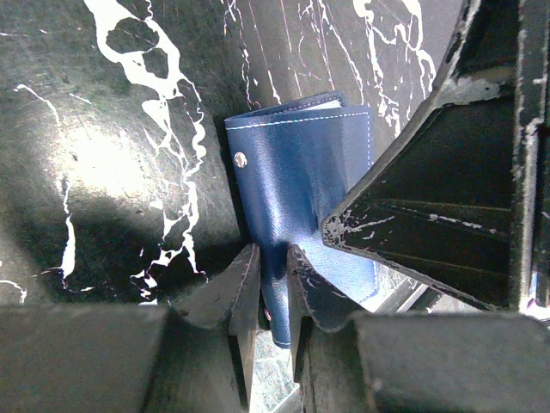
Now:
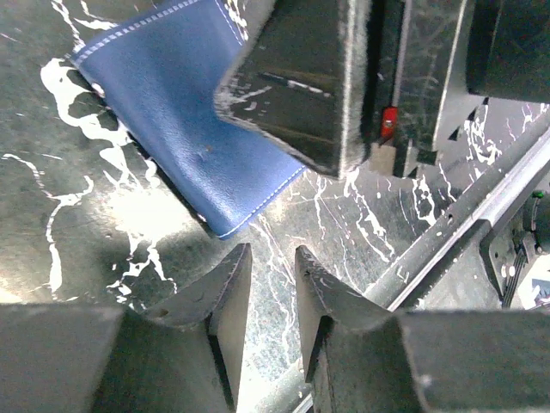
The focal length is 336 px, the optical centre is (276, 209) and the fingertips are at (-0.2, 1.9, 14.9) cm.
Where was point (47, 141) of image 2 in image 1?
[76, 76]
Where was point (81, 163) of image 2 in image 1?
[116, 114]
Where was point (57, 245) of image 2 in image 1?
[73, 218]
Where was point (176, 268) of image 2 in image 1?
[211, 259]
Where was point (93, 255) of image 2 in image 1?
[117, 234]
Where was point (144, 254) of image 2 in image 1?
[178, 239]
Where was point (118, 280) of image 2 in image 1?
[144, 268]
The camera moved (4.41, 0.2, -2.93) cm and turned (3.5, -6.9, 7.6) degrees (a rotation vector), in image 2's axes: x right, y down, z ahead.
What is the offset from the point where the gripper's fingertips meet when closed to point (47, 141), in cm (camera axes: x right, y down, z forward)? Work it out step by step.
Match in image 1: (76, 76)
Lens distortion: small
With the camera's turn undone = (76, 76) rotated by (-3.5, 6.9, -7.6) degrees = (118, 129)
Shift in x = 118 - 47 = 71 px
Pixels from centre = 118 - 276 = -158 px
Depth = (focal length * move right - pixels from centre * move ahead) / shift = (336 * 4.41 - (-158) * (-2.93)) / 71 = (1481.76 - 462.94) / 71 = 1018.82 / 71 = 14.3 cm
Right of the camera = (x - centre x) * depth / focal length = (47 - 276) * 14.3 / 336 = -9.7 cm
Down from the camera = (y - centre y) * depth / focal length = (141 - 209) * 14.3 / 336 = -2.9 cm
Offset = (right, down, depth) - fingertips = (-9.7, -2.9, 14.3) - (-0.2, 1.9, 14.9) = (-9.5, -4.8, -0.6) cm
Between the fingers? no
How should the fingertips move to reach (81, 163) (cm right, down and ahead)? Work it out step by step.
Match in image 1: (116, 114)
Lens distortion: small
With the camera's turn undone = (116, 114) rotated by (-3.5, 6.9, -7.6) degrees = (156, 158)
Shift in x = 156 - 81 = 75 px
Pixels from centre = 156 - 276 = -120 px
Depth = (focal length * move right - pixels from centre * move ahead) / shift = (336 * 4.41 - (-120) * (-2.93)) / 75 = (1481.76 - 351.6) / 75 = 1130.16 / 75 = 15.1 cm
Right of the camera = (x - centre x) * depth / focal length = (81 - 276) * 15.1 / 336 = -8.8 cm
Down from the camera = (y - centre y) * depth / focal length = (163 - 209) * 15.1 / 336 = -2.1 cm
Offset = (right, down, depth) - fingertips = (-8.8, -2.1, 15.1) - (-0.2, 1.9, 14.9) = (-8.6, -4.0, 0.2) cm
Between the fingers? no
